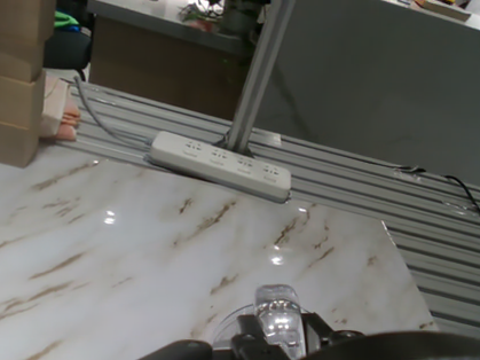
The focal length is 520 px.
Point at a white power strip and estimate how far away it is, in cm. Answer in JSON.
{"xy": [181, 154], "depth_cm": 78.4}
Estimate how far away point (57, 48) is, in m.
2.433
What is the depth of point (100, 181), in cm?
71.2
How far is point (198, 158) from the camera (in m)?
0.783
